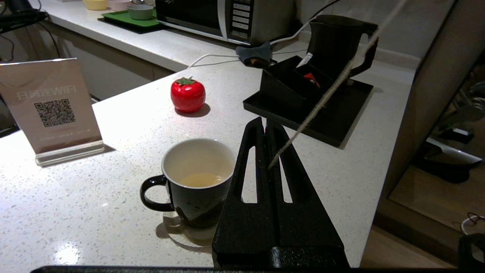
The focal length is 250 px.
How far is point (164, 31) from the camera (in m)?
1.06
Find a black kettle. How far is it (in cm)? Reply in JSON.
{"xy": [337, 30], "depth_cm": 59.7}
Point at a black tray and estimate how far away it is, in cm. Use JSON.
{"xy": [329, 127], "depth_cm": 54.4}
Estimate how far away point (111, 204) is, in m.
0.36
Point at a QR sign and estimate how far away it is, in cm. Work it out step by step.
Location: (54, 110)
Edge pixels: (52, 100), (57, 125)
Apparent size = √((57 - 52)² + (125 - 100)²) = 25 px
True size ≈ 4.1 cm
Depth = focal length × true size / apparent size = 250 × 4.1 / 25 = 41.0 cm
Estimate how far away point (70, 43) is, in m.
1.20
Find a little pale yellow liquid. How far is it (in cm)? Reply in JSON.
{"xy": [202, 179], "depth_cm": 35.5}
